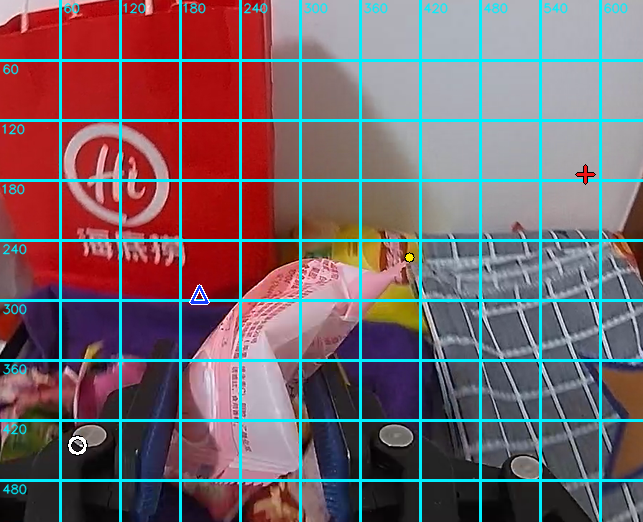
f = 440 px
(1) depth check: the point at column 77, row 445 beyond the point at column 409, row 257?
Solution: no
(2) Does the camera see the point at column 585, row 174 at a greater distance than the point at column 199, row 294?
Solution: yes
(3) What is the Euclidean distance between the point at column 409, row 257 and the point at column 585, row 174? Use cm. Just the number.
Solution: 24.2
